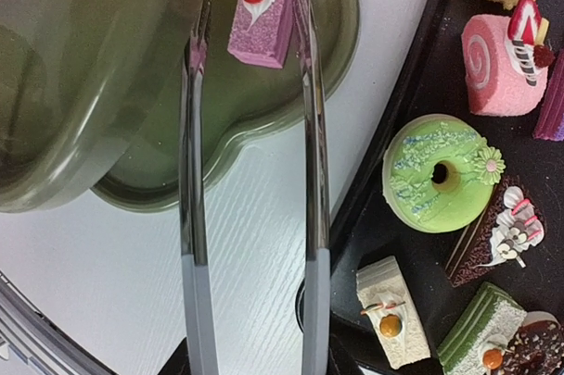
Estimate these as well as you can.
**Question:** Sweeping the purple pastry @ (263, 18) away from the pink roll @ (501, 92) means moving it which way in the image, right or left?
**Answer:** left

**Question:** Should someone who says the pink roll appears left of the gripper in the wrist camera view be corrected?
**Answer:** yes

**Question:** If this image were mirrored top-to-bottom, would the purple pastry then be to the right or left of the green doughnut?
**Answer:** left

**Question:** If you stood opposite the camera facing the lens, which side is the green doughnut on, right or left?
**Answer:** left

